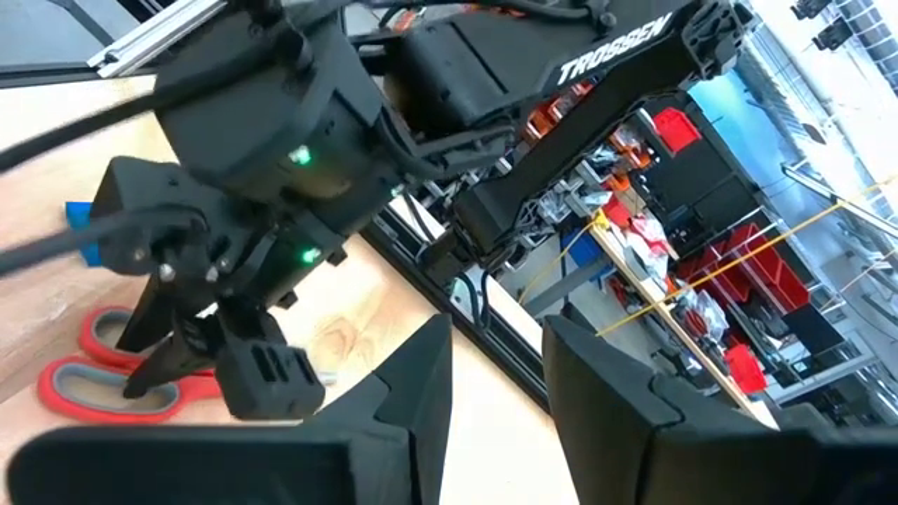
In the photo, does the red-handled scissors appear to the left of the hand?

Yes.

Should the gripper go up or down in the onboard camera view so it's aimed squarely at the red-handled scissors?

down

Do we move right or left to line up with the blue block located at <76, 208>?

left

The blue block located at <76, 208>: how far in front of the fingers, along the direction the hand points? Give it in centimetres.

19.7

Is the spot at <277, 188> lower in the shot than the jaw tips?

No.

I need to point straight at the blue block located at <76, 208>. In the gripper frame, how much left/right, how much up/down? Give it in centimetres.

left 26.4, then down 2.1

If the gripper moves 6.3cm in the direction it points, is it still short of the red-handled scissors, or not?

Yes.

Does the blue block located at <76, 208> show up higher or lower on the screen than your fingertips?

Higher.

